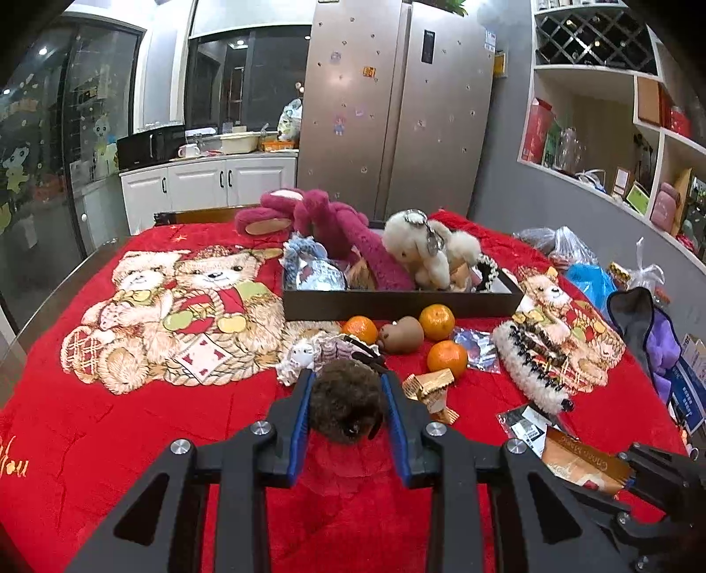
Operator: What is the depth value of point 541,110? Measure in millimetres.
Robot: about 703 mm
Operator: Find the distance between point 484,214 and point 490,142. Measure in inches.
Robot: about 15.8 in
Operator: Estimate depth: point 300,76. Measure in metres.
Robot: about 1.437 m
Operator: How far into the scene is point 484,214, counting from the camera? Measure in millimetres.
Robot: about 1234 mm
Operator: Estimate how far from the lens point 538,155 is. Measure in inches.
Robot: about 31.8 in
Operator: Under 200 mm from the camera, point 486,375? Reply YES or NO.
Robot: NO
